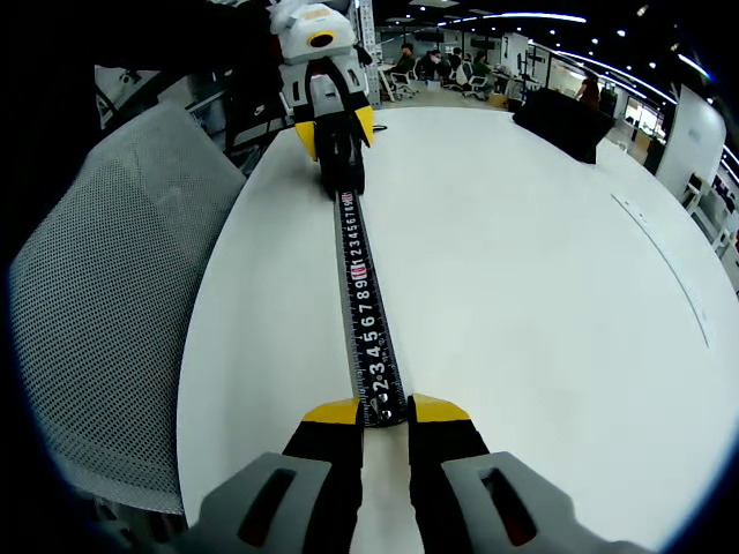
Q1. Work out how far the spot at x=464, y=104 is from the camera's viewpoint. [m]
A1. 3.020 metres.

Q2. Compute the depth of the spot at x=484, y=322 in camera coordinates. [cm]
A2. 15.2 centimetres.

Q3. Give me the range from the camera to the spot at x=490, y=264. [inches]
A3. 7.1 inches.

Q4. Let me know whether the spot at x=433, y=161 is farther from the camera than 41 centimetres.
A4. No.

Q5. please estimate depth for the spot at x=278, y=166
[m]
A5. 0.335 metres.

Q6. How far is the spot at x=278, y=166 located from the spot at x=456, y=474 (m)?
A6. 0.413 metres.

